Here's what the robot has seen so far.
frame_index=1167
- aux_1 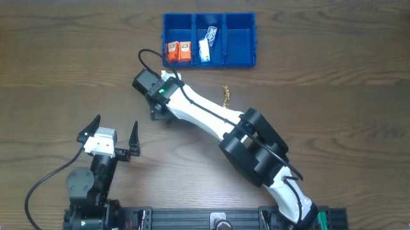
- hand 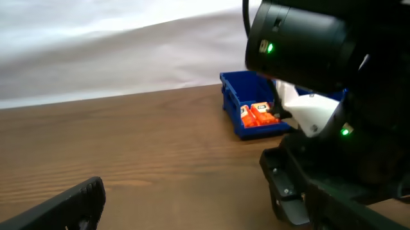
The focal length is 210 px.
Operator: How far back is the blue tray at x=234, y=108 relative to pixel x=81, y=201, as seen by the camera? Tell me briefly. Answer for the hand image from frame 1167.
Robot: Looks like 32.4 centimetres.
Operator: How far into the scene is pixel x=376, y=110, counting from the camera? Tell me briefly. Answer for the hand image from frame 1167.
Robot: 12.6 centimetres or so.
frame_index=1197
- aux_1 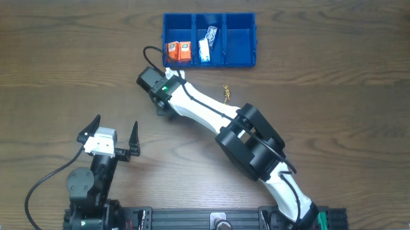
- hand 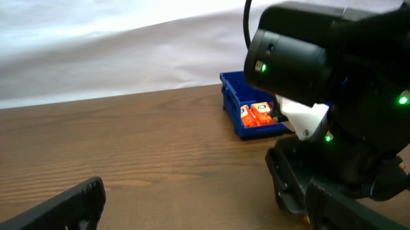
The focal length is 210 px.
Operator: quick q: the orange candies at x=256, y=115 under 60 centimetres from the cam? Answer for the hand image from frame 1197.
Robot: Yes.
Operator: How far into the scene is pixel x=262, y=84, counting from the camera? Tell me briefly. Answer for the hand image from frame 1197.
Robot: The camera is 16.0 centimetres from pixel x=262, y=84.
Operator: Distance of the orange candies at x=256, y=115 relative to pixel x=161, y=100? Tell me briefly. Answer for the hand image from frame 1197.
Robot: Straight line: 27.2 centimetres.
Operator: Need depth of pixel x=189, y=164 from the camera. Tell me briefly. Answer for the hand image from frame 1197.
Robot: Around 35.2 centimetres.
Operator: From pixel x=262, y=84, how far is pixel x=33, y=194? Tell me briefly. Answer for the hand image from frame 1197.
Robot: They're about 37.5 centimetres apart.
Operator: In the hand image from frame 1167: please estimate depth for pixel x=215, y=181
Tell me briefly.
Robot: Maybe 31.8 centimetres.
